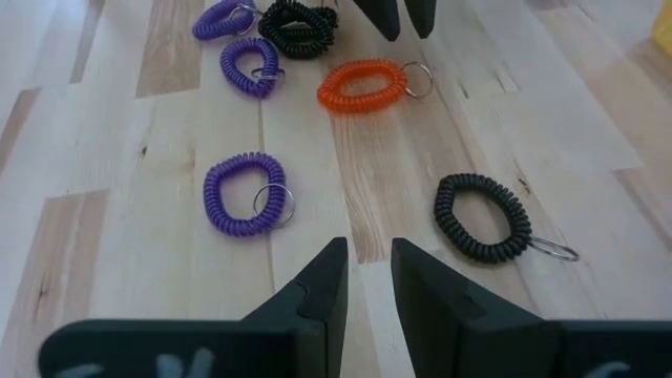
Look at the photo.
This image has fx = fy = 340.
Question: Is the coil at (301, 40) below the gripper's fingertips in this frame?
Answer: No.

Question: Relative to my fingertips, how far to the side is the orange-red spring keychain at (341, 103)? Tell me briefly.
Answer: Probably 0.9 centimeters to the left.

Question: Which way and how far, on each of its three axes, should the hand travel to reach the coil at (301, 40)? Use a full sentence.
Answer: Move 3.9 centimeters to the left, 7.1 centimeters up and 18.6 centimeters forward.

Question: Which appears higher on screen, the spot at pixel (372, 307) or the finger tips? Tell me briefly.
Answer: In the image, the finger tips appear higher than the spot at pixel (372, 307).

